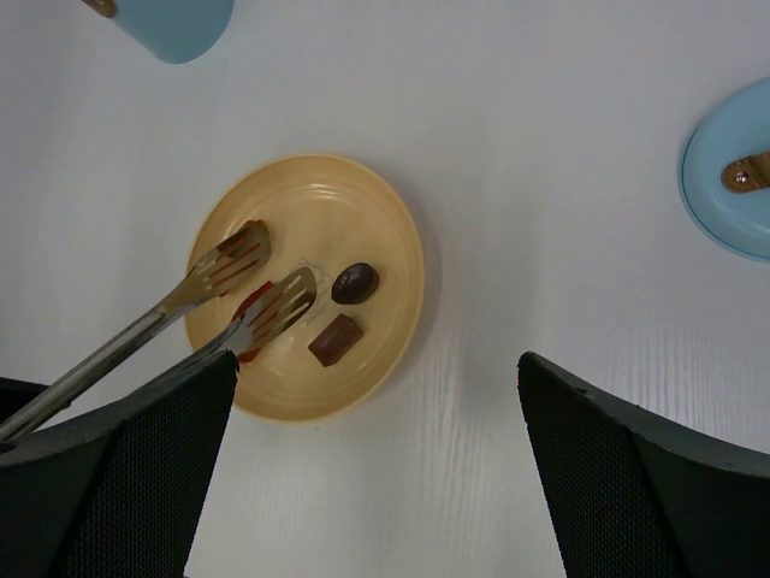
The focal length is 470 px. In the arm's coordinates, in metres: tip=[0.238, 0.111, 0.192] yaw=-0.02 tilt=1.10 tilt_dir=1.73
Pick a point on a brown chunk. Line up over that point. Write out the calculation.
Brown chunk: at (341, 334)
Going straight down, the gripper lands at: (467, 373)
Error right in the picture ≈ -0.085 m
Error up in the picture ≈ 0.026 m
Picture right, in the arm's axes = (cos(yaw), sin(yaw)) = (cos(-0.02), sin(-0.02)) = (1.000, -0.020)
Picture up, in the arm's axes = (-sin(yaw), cos(yaw)) = (0.020, 1.000)
Move = error right × picture right + error up × picture up = -0.085 × (1.000, -0.020) + 0.026 × (0.020, 1.000) = (-0.084, 0.028) m
Target = tip + move = (0.238, 0.111) + (-0.084, 0.028) = (0.154, 0.139) m
Length of the move = √((-0.084)² + 0.028²) = 0.089 m
Lined up to begin with (within 0.02 m)? 0.089 ≥ 0.02, so no
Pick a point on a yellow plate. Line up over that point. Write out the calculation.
Yellow plate: at (332, 216)
Going straight down, the gripper lands at: (467, 373)
Error right in the picture ≈ -0.098 m
Error up in the picture ≈ 0.119 m
Picture right, in the arm's axes = (cos(yaw), sin(yaw)) = (cos(-0.02), sin(-0.02)) = (1.000, -0.020)
Picture up, in the arm's axes = (-sin(yaw), cos(yaw)) = (0.020, 1.000)
Move = error right × picture right + error up × picture up = -0.098 × (1.000, -0.020) + 0.119 × (0.020, 1.000) = (-0.096, 0.121) m
Target = tip + move = (0.238, 0.111) + (-0.096, 0.121) = (0.142, 0.232) m
Length of the move = √((-0.096)² + 0.121²) = 0.154 m
Lined up to begin with (within 0.02 m)? 0.154 ≥ 0.02, so no
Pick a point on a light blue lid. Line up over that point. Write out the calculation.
Light blue lid: at (734, 133)
Going straight down, the gripper lands at: (467, 373)
Error right in the picture ≈ 0.161 m
Error up in the picture ≈ 0.133 m
Picture right, in the arm's axes = (cos(yaw), sin(yaw)) = (cos(-0.02), sin(-0.02)) = (1.000, -0.020)
Picture up, in the arm's axes = (-sin(yaw), cos(yaw)) = (0.020, 1.000)
Move = error right × picture right + error up × picture up = 0.161 × (1.000, -0.020) + 0.133 × (0.020, 1.000) = (0.164, 0.130) m
Target = tip + move = (0.238, 0.111) + (0.164, 0.130) = (0.402, 0.241) m
Length of the move = √(0.164² + 0.130²) = 0.209 m
Lined up to begin with (within 0.02 m)? 0.209 ≥ 0.02, so no
